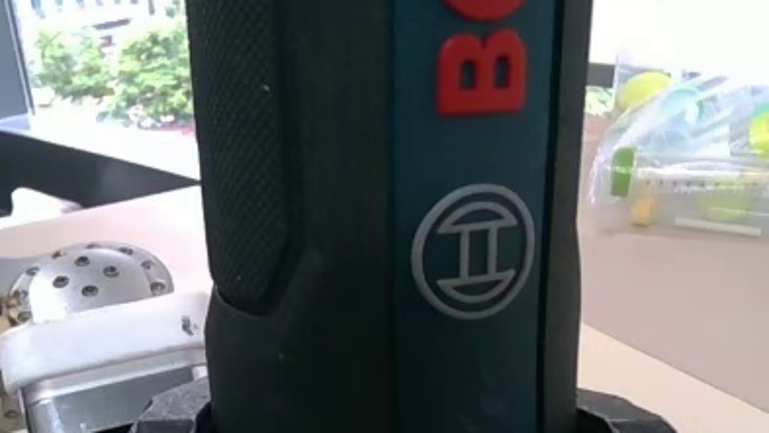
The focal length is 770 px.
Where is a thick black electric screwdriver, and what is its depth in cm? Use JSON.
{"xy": [390, 0], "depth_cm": 5.7}
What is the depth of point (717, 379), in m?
0.36
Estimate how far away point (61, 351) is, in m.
0.16
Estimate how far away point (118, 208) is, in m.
0.68
